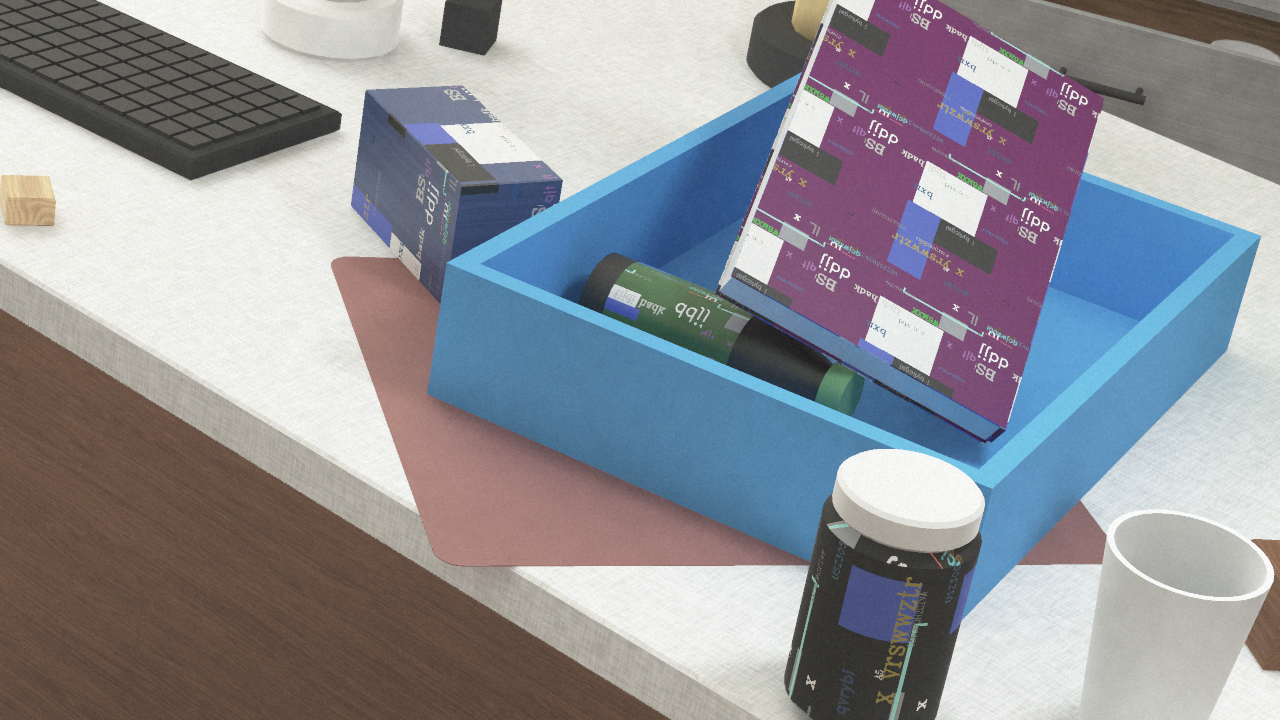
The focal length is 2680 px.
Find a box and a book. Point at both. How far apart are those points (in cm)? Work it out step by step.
Box: pixel (443, 176), depth ≈ 143.9 cm
Book: pixel (916, 206), depth ≈ 141.5 cm
Gap in the image plane ≈ 25.2 cm
Depth gap = 143.9 - 141.5 = 2.4 cm
Straight-line distance = √(gap in the image plane² + depth gap²) = √(25.2² + 2.4²) = 25.3 cm
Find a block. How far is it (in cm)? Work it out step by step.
Pixel: (470, 25)
Edges: (442, 20), (497, 28)
Span in pixels = √((497 - 442)² + (28 - 20)²) = 56 px
Real span ≈ 3.8 cm
Depth = focal length × real span / span in pixels = 2680 × 3.8 / 56 = 181.9 cm
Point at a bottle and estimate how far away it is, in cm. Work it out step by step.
Pixel: (716, 330)
Edges: (590, 275), (862, 387)
Span in pixels = √((862 - 590)² + (387 - 275)²) = 294 px
Real span ≈ 15.6 cm
Depth = focal length × real span / span in pixels = 2680 × 15.6 / 294 = 142.2 cm
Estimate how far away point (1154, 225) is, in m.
1.56
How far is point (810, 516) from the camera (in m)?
1.27
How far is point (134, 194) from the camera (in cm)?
151.8
